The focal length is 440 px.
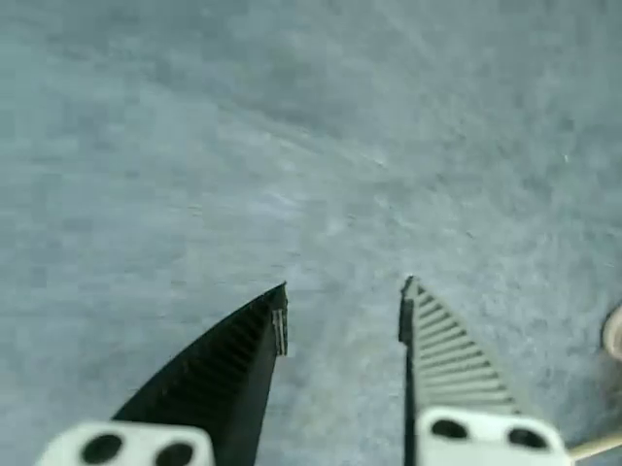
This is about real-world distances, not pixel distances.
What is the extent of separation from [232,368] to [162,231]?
0.307ft

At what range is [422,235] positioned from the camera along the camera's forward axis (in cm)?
17.3

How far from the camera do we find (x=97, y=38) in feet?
0.495

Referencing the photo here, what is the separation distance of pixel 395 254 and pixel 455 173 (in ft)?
0.128

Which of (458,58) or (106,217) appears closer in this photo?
(458,58)

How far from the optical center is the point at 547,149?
0.160 meters

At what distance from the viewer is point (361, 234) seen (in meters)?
0.174

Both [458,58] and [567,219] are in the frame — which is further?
[567,219]

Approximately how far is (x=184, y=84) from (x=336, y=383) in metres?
0.142

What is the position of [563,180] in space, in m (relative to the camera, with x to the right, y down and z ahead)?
(0.094, -0.020, 0.164)

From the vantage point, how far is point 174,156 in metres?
0.164

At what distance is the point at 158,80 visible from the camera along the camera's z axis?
155mm

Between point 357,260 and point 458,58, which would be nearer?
point 458,58

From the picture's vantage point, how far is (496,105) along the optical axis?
0.155 meters

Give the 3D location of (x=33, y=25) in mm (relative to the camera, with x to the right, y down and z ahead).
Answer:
(-95, -71, 150)

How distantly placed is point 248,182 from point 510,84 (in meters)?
0.099

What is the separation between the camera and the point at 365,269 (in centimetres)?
17.9

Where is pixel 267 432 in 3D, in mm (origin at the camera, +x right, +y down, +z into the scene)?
(-21, 98, 217)

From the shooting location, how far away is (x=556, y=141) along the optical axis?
0.158 meters

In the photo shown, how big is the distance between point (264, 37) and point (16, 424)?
215 mm

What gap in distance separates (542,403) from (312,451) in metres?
0.113
